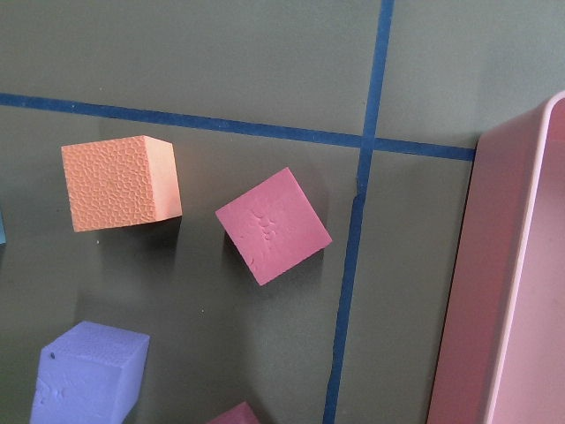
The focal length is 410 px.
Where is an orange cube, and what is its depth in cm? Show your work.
Position in the image: (122, 183)
Opposite edges: (68, 189), (176, 174)
Size in the image = √((176 − 68)² + (189 − 174)²) = 109 px
Actual size ≈ 7.9 cm
Distance from the camera = focal length × actual size / size in the image = 410 × 7.9 / 109 = 29.7 cm
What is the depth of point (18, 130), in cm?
34.1
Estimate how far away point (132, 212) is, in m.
0.283
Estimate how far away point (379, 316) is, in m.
0.346
